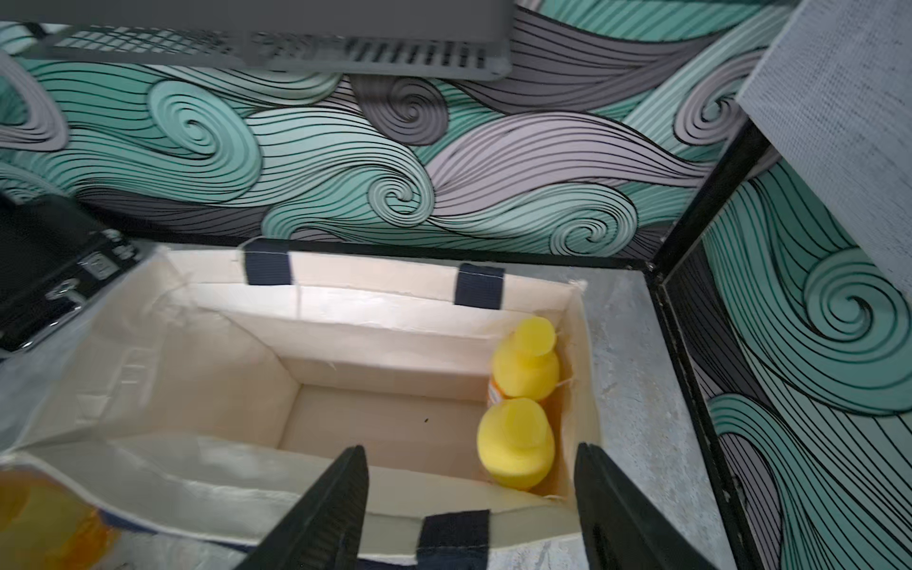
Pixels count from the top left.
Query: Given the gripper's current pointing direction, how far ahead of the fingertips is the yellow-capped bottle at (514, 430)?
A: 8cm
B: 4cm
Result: A
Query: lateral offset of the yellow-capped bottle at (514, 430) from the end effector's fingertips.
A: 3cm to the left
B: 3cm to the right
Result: B
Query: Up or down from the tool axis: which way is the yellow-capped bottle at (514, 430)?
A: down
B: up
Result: A
